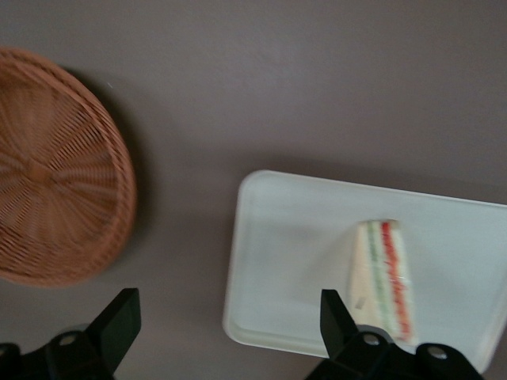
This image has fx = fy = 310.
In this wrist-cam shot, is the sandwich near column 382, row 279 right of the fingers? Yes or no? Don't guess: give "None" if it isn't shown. yes
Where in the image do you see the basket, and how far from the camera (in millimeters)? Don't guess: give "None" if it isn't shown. column 56, row 170, 402 mm
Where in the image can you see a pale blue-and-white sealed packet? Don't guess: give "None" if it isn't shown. None
